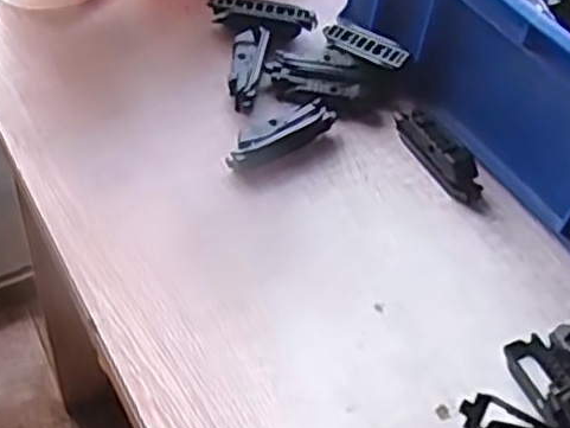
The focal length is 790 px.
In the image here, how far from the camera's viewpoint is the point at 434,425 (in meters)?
0.422

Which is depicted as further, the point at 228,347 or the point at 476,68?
the point at 476,68

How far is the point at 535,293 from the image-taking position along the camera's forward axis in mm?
472

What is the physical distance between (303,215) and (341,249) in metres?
0.034

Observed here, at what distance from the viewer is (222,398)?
416 millimetres

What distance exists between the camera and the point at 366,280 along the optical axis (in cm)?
47.0

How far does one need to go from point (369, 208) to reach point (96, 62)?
9.99 inches

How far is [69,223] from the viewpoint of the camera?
47.2cm

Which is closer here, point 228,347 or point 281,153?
point 228,347

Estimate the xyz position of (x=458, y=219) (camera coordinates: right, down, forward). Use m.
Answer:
(0.107, 0.003, 0.503)

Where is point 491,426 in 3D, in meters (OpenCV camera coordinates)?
(0.103, 0.105, 0.417)

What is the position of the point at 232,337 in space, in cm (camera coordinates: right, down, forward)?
(-2.9, 6.6, 43.8)

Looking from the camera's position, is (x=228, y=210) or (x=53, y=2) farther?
(x=53, y=2)

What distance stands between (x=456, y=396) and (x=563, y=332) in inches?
2.69

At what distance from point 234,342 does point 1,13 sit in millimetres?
333

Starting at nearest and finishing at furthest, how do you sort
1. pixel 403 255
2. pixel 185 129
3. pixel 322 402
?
pixel 322 402
pixel 403 255
pixel 185 129

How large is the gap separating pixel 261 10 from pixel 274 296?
228mm

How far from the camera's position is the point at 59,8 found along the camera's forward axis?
591 millimetres

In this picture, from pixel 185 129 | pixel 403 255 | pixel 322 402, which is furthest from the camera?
pixel 185 129

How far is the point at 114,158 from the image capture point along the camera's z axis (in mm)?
528

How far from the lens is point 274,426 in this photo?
0.412 meters

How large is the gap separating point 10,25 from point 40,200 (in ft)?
0.615

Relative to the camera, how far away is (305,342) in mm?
441
